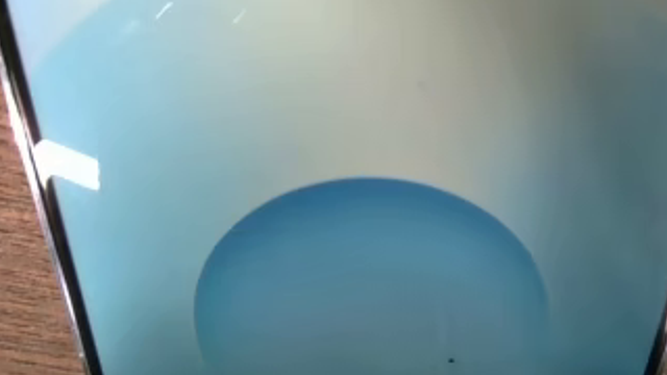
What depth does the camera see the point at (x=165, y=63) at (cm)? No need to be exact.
6 centimeters

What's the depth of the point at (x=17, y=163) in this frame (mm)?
84 millimeters

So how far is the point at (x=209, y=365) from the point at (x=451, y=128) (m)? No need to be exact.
0.04 meters

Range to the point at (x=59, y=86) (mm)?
67 millimeters

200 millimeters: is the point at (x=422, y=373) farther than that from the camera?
no

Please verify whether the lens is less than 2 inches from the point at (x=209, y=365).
no

